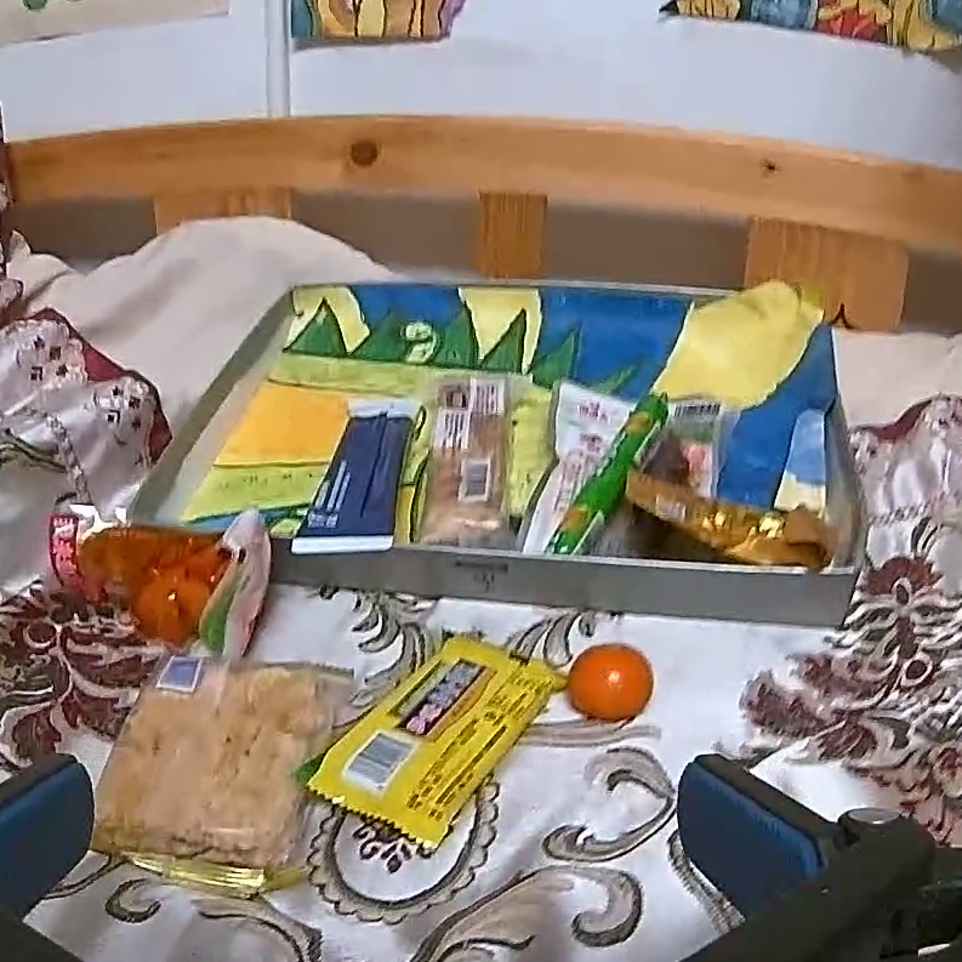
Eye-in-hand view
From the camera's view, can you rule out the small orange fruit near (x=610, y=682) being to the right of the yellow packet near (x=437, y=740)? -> no
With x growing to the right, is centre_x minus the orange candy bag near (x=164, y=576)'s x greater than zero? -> yes
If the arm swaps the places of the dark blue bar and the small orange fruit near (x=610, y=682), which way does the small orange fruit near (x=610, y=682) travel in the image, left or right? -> left
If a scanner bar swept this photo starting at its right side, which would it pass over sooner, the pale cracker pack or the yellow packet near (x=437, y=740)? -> the yellow packet
